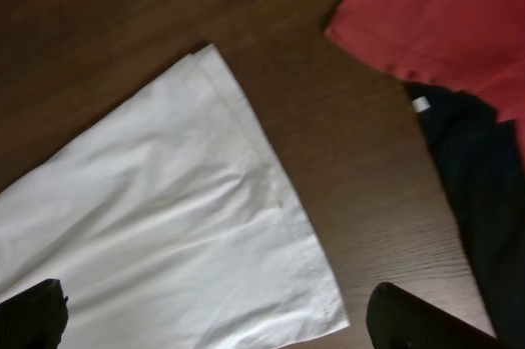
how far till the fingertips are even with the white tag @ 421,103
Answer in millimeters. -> 218
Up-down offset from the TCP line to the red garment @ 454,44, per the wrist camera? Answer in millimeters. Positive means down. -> -62
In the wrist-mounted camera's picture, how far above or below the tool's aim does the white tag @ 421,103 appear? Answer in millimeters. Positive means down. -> -13
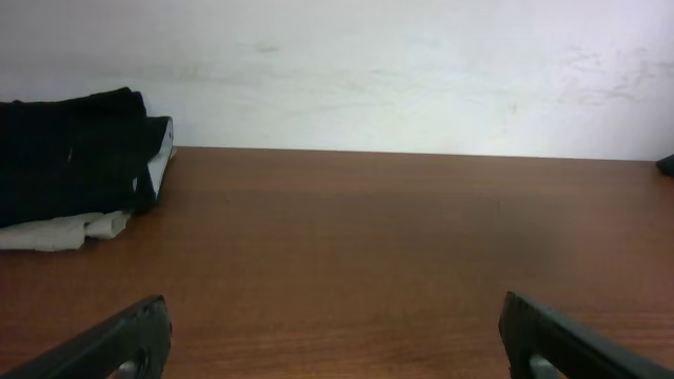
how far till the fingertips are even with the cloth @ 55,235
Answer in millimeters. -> 214
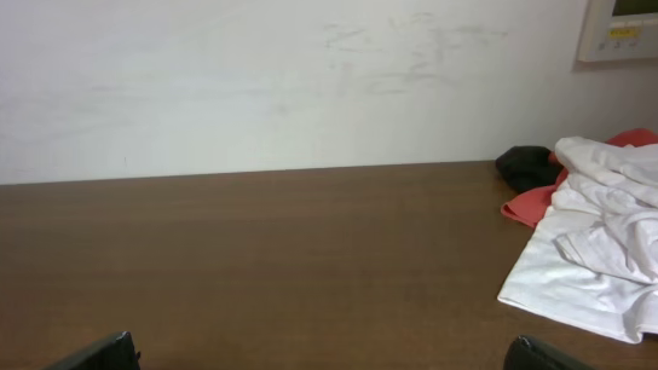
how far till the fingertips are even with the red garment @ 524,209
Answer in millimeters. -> 346
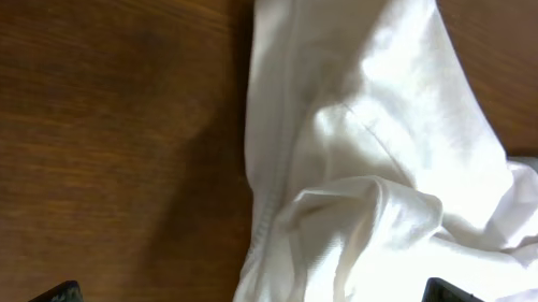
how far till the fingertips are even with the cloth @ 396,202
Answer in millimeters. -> 37
